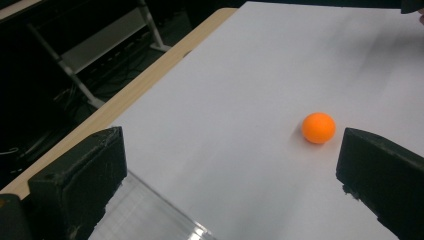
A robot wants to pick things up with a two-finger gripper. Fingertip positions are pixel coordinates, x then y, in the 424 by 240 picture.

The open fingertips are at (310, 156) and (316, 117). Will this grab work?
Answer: Yes

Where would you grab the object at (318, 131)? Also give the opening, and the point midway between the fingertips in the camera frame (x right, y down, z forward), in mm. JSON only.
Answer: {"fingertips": [[292, 130], [341, 141]], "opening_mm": 61, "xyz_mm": [139, 21, 289]}

